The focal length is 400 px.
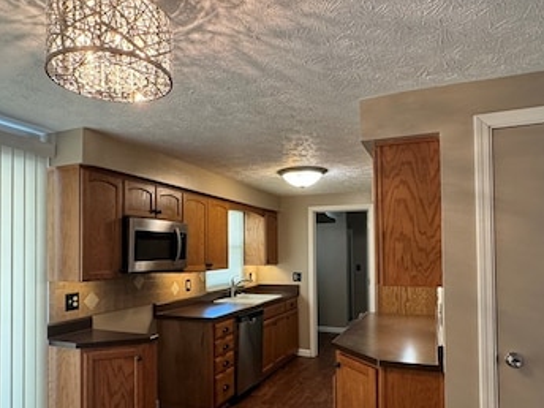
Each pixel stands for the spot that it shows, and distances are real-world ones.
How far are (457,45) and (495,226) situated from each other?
0.84 meters

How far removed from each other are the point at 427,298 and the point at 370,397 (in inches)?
67.1

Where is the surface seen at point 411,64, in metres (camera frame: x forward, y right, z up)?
(1.91, 0.62, 0.61)

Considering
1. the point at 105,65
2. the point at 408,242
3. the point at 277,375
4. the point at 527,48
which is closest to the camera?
the point at 105,65

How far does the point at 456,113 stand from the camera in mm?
2104

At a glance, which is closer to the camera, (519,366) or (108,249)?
(519,366)

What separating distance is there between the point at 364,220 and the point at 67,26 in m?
7.10

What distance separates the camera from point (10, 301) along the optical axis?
2.40 metres

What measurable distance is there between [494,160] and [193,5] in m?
1.52

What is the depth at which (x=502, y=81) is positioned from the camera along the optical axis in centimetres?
204

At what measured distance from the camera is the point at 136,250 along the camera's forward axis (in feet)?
10.1

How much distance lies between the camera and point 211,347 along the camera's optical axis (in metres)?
3.53

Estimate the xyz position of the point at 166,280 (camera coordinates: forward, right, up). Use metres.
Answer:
(3.96, -1.09, -0.81)

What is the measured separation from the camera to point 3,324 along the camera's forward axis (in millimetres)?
2337

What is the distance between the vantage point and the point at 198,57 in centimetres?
177

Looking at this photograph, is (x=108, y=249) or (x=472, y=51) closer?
(x=472, y=51)

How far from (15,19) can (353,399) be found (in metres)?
2.49

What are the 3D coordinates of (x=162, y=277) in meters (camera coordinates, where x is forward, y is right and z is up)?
(3.88, -1.12, -0.76)

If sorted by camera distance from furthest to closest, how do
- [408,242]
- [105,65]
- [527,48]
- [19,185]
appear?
[19,185] > [408,242] > [527,48] > [105,65]

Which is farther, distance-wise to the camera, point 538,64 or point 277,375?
point 277,375

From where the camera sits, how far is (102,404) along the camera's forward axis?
8.14 ft

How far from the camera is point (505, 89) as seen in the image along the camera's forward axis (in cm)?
204

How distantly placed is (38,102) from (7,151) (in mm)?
510
